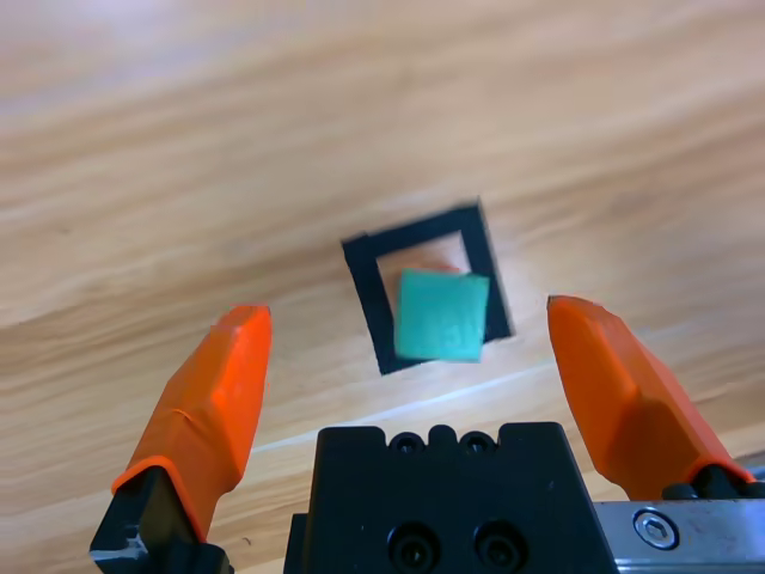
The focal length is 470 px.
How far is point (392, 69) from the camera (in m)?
0.328
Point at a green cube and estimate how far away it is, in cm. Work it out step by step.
Position in the image: (442, 305)
Edge pixels: (397, 313), (484, 320)
Apparent size = √((484 − 397)² + (320 − 313)²) = 87 px
Real size ≈ 4.9 cm
Distance = focal length × real size / apparent size = 470 × 4.9 / 87 = 26.5 cm
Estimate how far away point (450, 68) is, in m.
0.328
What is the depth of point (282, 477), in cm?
35.9
